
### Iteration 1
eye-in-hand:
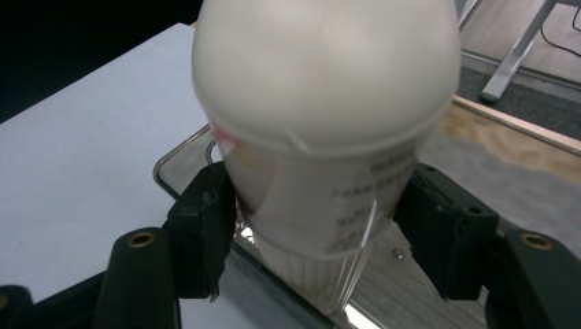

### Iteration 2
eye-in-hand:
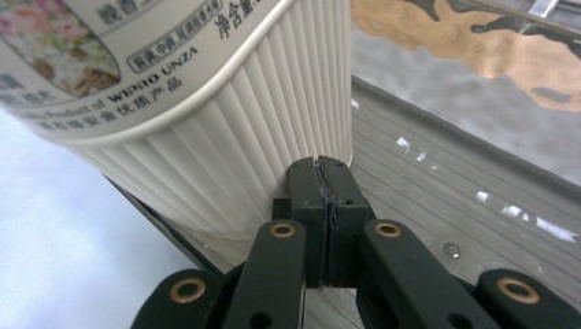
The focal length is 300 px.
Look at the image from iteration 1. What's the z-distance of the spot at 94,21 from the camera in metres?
1.036 meters
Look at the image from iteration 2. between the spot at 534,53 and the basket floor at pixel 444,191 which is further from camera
the basket floor at pixel 444,191
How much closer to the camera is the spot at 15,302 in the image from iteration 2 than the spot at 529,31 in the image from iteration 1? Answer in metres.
1.083 meters
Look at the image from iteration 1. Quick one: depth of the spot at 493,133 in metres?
0.184 meters
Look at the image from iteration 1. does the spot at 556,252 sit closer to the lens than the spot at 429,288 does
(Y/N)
Y
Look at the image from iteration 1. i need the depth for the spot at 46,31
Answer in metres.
0.926 meters
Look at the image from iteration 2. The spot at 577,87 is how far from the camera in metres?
0.129 meters
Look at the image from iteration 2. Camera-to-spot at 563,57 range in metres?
0.123 meters
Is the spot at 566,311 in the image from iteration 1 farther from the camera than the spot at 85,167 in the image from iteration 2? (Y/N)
N
